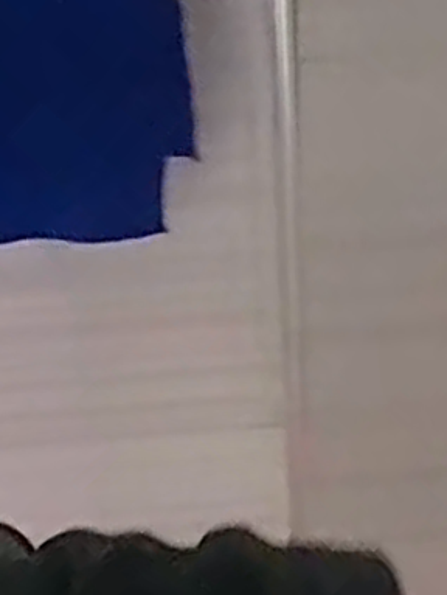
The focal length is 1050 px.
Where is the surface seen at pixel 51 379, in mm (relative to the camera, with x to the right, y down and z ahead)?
(-162, 77, 993)

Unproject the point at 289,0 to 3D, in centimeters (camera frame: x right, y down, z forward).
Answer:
(3.8, -16.8, 58.8)

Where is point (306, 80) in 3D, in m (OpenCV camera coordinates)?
(0.049, -0.127, 0.609)

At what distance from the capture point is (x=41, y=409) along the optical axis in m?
1.003

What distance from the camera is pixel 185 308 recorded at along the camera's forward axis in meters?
0.975

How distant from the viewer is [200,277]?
96.5cm

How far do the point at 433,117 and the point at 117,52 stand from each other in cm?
27.6

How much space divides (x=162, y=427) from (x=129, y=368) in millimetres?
69

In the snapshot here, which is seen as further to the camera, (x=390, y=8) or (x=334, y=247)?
(x=334, y=247)

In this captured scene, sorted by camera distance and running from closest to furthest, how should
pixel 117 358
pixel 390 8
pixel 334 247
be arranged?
pixel 390 8
pixel 334 247
pixel 117 358

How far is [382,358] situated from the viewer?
723 millimetres

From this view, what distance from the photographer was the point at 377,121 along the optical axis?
0.626m

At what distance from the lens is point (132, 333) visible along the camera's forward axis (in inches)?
38.60

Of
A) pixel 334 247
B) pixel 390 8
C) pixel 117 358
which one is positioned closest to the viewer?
pixel 390 8

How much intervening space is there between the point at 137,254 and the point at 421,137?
372 mm

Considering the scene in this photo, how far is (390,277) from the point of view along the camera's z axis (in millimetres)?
693

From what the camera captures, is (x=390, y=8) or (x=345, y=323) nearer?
(x=390, y=8)

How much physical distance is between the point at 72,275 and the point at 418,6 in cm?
45.1

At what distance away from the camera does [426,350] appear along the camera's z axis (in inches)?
28.28

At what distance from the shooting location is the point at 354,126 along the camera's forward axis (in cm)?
62.8

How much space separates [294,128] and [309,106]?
0.058ft

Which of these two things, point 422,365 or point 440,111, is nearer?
point 440,111

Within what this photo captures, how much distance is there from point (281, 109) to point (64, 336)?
42.0 cm
